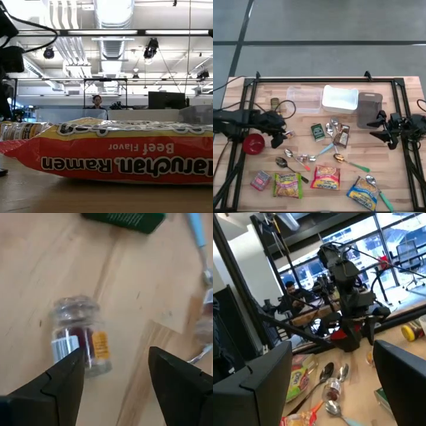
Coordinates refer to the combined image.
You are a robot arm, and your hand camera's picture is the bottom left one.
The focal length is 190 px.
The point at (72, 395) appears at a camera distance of 3.0 inches.
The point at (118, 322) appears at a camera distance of 7.1 inches.
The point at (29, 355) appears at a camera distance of 5.9 inches.
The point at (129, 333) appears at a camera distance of 7.2 inches.
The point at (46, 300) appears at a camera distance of 6.4 inches.
